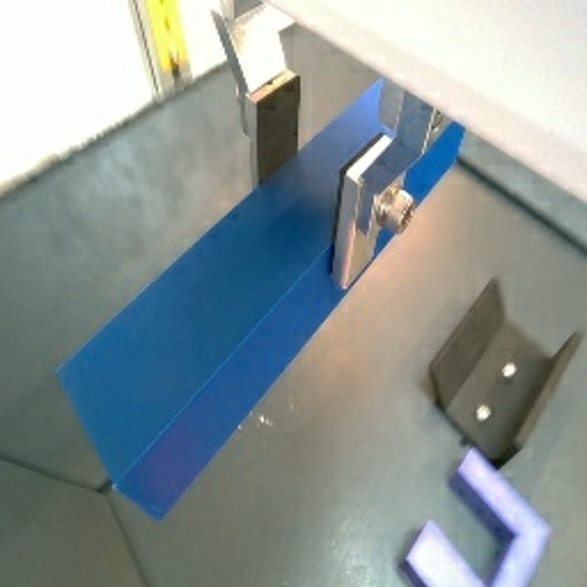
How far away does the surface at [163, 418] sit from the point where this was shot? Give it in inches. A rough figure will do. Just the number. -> 4
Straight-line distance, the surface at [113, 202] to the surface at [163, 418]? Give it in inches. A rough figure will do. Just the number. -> 11
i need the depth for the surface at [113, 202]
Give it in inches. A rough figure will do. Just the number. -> 13
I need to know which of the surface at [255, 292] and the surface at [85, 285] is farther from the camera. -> surface at [85, 285]
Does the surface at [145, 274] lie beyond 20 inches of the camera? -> Nope
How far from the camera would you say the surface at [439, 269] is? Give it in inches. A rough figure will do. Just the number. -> 17
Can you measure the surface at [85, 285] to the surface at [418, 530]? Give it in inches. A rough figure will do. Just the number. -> 13
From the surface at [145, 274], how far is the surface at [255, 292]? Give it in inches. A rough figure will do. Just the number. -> 9
